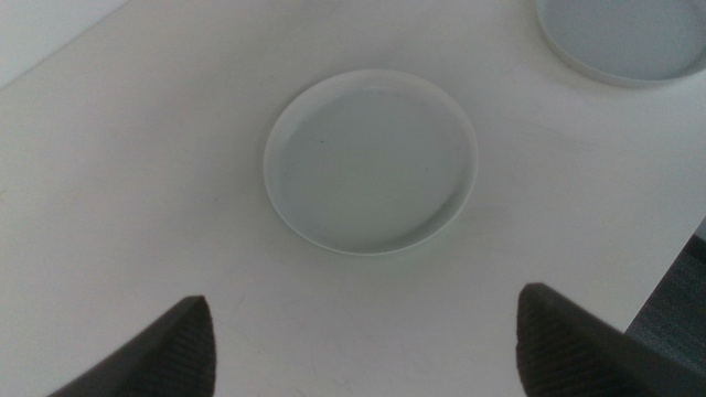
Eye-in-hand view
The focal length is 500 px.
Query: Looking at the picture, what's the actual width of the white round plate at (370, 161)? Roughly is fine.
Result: about 19 centimetres
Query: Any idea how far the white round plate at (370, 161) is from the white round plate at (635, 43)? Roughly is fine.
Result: about 29 centimetres
